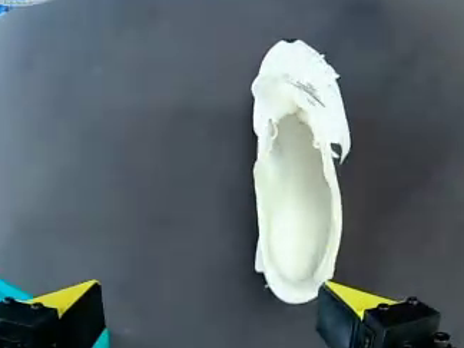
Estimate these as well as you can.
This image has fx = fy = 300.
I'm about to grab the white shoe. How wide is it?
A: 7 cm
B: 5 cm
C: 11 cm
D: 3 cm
A
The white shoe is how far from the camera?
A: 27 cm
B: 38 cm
A
